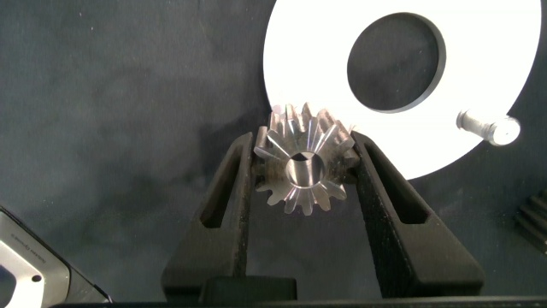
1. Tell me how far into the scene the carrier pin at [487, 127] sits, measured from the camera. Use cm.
13.3 cm
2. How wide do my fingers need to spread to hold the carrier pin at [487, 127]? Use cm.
1.2 cm
